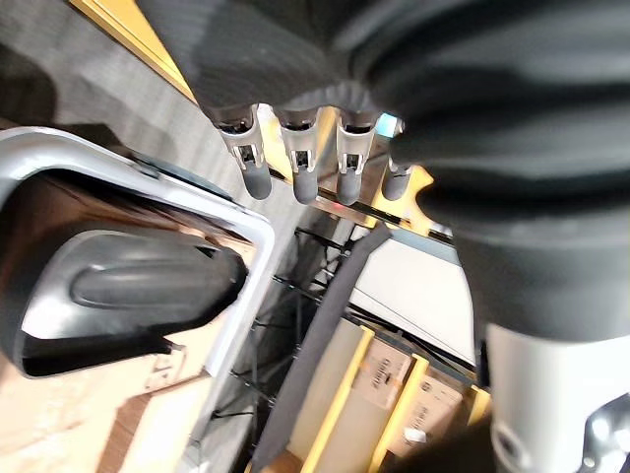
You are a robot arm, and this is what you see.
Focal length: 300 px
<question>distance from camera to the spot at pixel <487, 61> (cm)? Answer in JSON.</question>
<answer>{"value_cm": 4.5}</answer>
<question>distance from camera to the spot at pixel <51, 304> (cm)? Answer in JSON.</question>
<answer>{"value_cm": 25.0}</answer>
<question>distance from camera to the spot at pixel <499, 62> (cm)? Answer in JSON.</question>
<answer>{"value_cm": 4.4}</answer>
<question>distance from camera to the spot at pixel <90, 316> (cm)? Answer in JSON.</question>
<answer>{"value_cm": 28.6}</answer>
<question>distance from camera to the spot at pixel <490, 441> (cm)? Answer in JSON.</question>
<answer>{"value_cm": 9.5}</answer>
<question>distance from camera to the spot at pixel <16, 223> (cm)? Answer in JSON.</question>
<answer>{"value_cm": 23.5}</answer>
